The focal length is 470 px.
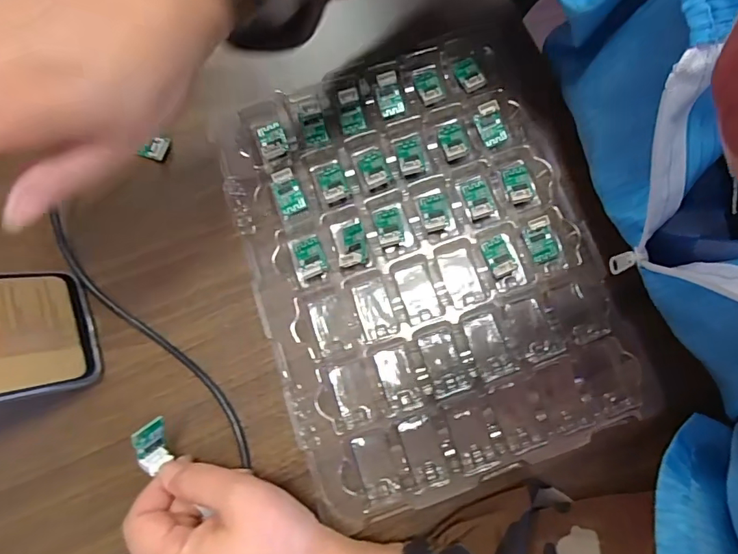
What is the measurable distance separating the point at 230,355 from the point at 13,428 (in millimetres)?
136

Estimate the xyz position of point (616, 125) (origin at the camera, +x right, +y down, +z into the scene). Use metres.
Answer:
(0.134, -0.081, 0.239)

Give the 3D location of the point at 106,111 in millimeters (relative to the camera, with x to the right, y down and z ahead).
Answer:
(-104, -67, 204)

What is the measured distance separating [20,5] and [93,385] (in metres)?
0.22

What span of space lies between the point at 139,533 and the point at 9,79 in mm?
206

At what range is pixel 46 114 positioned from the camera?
7.64 inches

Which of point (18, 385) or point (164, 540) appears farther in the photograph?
point (18, 385)

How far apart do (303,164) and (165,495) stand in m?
0.21

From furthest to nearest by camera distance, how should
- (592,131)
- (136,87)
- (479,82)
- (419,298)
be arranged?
(419,298), (479,82), (592,131), (136,87)

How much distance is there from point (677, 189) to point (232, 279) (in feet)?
0.87

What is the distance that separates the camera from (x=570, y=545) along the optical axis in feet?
0.75

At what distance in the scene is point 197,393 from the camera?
0.31 metres

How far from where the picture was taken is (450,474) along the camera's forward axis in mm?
268

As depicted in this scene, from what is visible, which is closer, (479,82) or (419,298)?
(479,82)

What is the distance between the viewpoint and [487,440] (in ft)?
0.91

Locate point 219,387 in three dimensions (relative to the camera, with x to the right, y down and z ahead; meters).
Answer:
(-0.092, 0.070, 0.311)

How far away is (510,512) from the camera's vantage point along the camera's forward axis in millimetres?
236

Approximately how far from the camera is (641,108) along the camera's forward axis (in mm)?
222

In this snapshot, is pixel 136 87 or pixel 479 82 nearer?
pixel 136 87

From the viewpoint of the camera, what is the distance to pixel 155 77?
0.684ft

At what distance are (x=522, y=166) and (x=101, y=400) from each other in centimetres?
31.2

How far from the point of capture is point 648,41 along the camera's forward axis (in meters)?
0.20

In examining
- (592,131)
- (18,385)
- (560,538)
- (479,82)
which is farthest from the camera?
(479,82)
